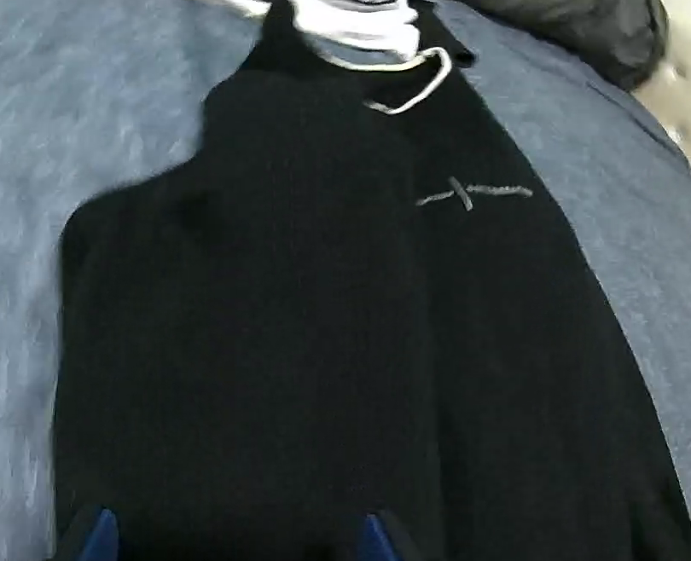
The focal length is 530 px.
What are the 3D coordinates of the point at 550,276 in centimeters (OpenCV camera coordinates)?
(12.4, -0.6, 30.1)

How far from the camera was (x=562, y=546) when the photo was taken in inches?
7.80

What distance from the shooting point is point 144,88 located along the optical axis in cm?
28.8

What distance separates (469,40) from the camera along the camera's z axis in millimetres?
687

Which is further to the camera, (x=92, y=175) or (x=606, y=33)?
(x=606, y=33)

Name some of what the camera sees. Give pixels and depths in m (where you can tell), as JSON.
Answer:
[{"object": "long black knitted garment", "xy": [304, 340], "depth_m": 0.197}, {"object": "thin white cord", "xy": [444, 65]}]

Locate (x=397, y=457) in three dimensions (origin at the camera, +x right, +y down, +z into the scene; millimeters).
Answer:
(20, 62, 180)

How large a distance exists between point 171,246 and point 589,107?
79.3cm

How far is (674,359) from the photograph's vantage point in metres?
0.432

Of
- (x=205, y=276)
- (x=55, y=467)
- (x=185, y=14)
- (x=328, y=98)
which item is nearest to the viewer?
(x=55, y=467)

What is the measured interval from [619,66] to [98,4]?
0.961m

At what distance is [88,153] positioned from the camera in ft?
0.768

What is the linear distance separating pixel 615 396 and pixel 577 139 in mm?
471

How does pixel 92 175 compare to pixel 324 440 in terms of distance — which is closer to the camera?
pixel 324 440

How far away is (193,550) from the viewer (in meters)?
0.139

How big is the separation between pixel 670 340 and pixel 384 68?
0.363m

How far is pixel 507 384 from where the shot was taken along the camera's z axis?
0.242 m

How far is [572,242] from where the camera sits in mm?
333
